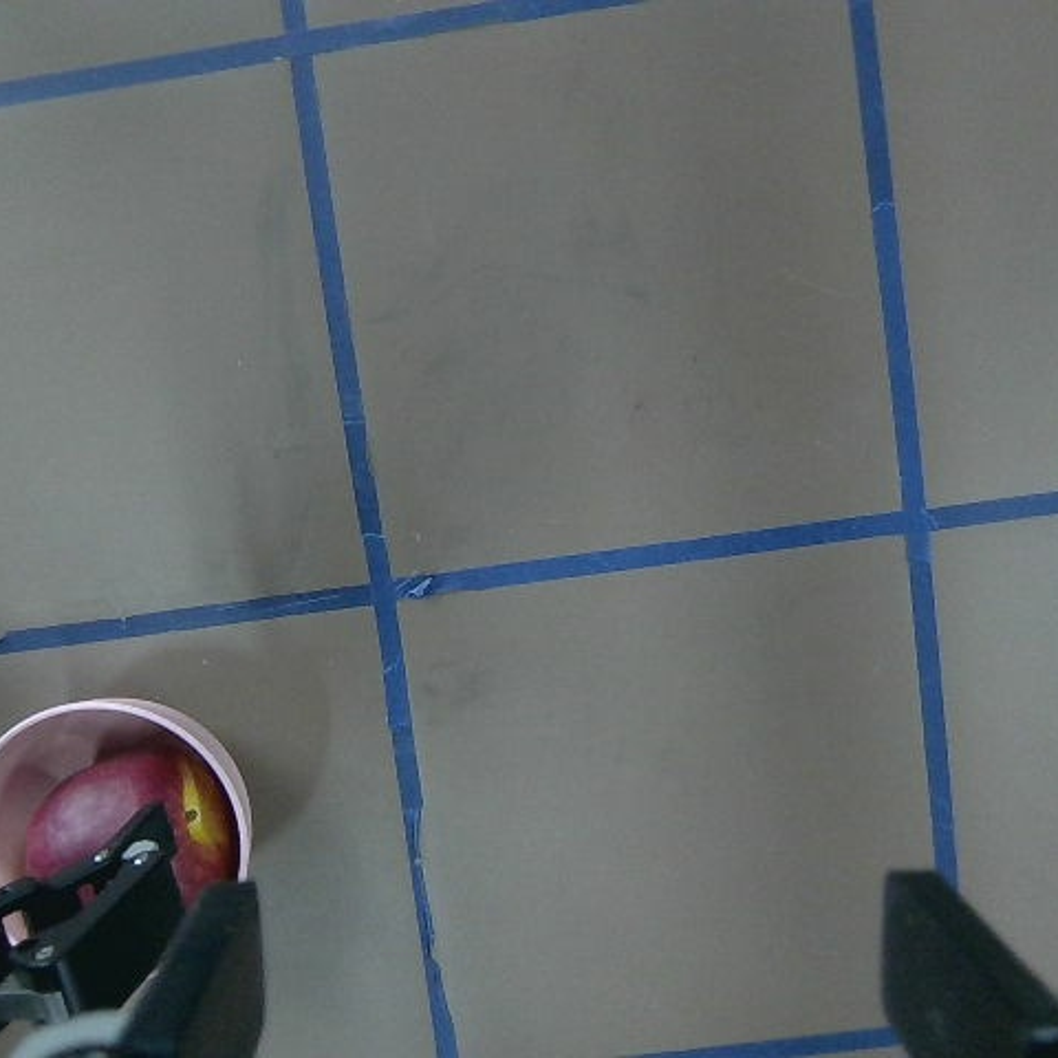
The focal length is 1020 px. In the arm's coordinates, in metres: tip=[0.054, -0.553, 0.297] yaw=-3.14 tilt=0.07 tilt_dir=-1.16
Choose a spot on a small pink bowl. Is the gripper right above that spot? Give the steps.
Small pink bowl: pixel (60, 739)
Spot straight below the gripper: (541, 632)
Error right in the picture: about -0.212 m
Error up in the picture: about -0.042 m
Picture right, in the arm's axes = (cos(yaw), sin(yaw)) = (cos(-3.14), sin(-3.14)) = (-1.000, -0.002)
Picture up, in the arm's axes = (-sin(yaw), cos(yaw)) = (0.002, -1.000)
Move = error right * picture right + error up * picture up = -0.212 * (-1.000, -0.002) + (-0.042) * (0.002, -1.000) = (0.212, 0.042) m
New position = tip + move = (0.054, -0.553) + (0.212, 0.042) = (0.266, -0.511) m
Distance to move = sqrt(0.212^2 + 0.042^2) = 0.216 m
Lined up (within 0.02 m)? 0.216 >= 0.02, so no
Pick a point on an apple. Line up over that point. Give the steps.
Apple: pixel (91, 805)
Spot straight below the gripper: (541, 632)
Error right in the picture: about -0.183 m
Error up in the picture: about -0.060 m
Picture right, in the arm's axes = (cos(yaw), sin(yaw)) = (cos(-3.14), sin(-3.14)) = (-1.000, -0.002)
Picture up, in the arm's axes = (-sin(yaw), cos(yaw)) = (0.002, -1.000)
Move = error right * picture right + error up * picture up = -0.183 * (-1.000, -0.002) + (-0.060) * (0.002, -1.000) = (0.183, 0.060) m
New position = tip + move = (0.054, -0.553) + (0.183, 0.060) = (0.237, -0.493) m
Distance to move = sqrt(0.183^2 + 0.060^2) = 0.193 m
Lined up before moving (within 0.02 m)? 0.193 >= 0.02, so no
